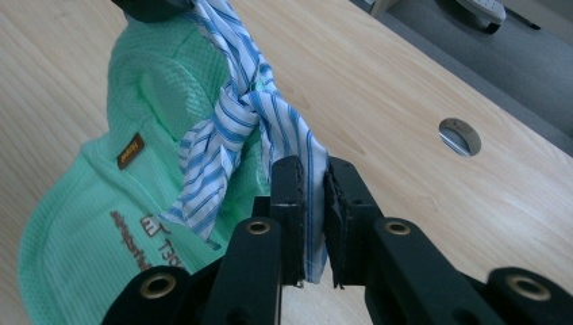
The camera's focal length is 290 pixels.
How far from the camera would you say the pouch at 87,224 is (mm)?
207 millimeters.
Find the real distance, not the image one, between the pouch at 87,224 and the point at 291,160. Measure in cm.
18.9 centimeters.
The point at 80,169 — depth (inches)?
8.8 inches.
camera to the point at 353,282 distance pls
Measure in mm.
76 millimeters.
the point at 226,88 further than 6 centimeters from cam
Yes.
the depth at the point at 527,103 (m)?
1.203 meters.
